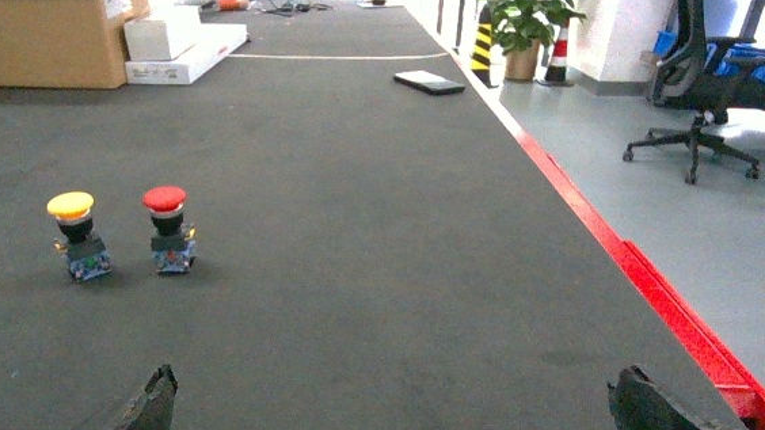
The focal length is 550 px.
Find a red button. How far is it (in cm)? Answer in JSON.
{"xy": [166, 198], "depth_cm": 49.1}
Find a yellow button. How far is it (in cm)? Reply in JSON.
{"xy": [69, 205], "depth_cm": 47.8}
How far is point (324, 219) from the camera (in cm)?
63.8
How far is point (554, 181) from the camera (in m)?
0.75
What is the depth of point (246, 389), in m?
0.40
